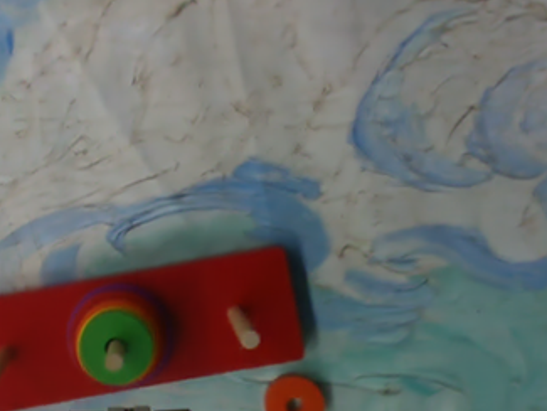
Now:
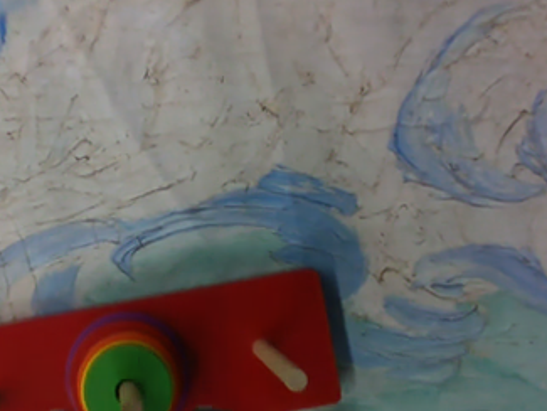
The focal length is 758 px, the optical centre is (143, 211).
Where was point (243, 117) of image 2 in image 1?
[218, 116]
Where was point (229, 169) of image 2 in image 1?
[207, 160]
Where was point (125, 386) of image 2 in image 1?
[113, 344]
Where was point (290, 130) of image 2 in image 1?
[260, 127]
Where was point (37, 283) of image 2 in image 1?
[44, 259]
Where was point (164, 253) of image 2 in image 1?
[151, 233]
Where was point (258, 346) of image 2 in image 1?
[232, 312]
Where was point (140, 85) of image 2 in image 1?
[129, 89]
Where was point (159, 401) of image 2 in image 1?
[142, 357]
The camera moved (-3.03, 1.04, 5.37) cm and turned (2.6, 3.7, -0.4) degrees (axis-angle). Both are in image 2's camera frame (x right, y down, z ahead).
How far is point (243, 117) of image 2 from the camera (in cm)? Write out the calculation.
Match in image 1: (218, 116)
Lens distortion: small
With the camera's turn undone = (218, 116) rotated by (-2.6, -3.7, 0.4) degrees = (169, 151)
Parallax in x = 169 - 243 = -74 px
Pixels from centre = 169 - 143 = 26 px
Depth = (focal length * move right - pixels from centre * move ahead) / parallax = (758 * (-3.03) - 26 * 5.37) / (-74) = (-2296.74 - 139.62) / (-74) = -2436.36 / (-74) = 32.9 cm
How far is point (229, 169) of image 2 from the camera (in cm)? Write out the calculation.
Match in image 1: (207, 160)
Lens distortion: small
With the camera's turn undone = (207, 160) rotated by (-2.6, -3.7, 0.4) degrees = (158, 195)
Parallax in x = 158 - 229 = -71 px
Pixels from centre = 158 - 143 = 15 px
Depth = (focal length * move right - pixels from centre * move ahead) / parallax = (758 * (-3.03) - 15 * 5.37) / (-71) = (-2296.74 - 80.55) / (-71) = -2377.29 / (-71) = 33.5 cm
